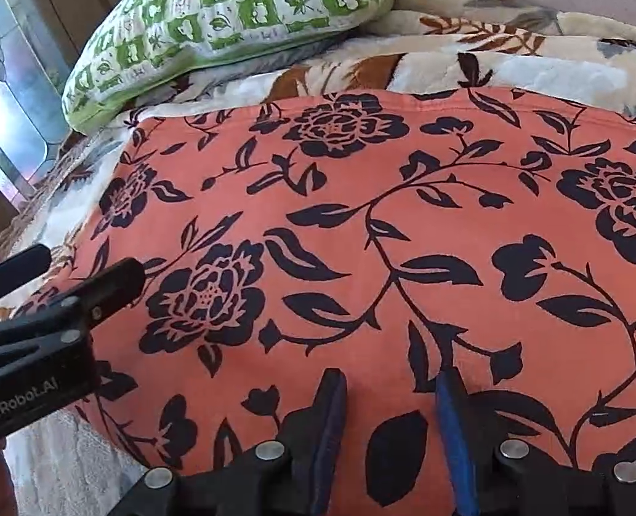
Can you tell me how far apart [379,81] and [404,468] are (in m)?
0.283

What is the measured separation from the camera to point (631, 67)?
0.684 feet

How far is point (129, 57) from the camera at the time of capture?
0.398 meters

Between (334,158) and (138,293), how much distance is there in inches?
4.72

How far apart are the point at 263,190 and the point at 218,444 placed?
0.129m

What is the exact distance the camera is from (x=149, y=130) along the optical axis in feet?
1.005

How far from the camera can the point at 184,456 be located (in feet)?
0.380

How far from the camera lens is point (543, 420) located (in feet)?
0.306

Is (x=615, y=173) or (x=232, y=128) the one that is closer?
(x=615, y=173)

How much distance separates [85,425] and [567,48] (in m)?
0.469

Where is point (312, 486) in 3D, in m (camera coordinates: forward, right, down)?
(0.067, -0.003, 0.046)

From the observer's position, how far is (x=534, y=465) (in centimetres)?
5.9

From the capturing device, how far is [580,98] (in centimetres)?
20.6

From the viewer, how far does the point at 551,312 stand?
4.44 inches

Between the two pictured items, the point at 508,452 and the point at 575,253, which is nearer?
the point at 508,452

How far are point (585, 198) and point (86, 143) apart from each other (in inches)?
26.38

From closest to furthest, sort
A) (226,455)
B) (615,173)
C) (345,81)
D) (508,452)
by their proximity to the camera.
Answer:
(508,452) < (226,455) < (615,173) < (345,81)

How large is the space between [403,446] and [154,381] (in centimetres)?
10.2

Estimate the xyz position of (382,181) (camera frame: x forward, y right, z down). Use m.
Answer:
(0.177, 0.030, -0.037)

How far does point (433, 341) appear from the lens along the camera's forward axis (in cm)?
12.3

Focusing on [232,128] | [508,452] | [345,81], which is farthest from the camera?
[345,81]

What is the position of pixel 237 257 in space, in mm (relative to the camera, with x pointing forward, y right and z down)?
(181, -39, -1)

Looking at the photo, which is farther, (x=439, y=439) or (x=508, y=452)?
(x=439, y=439)
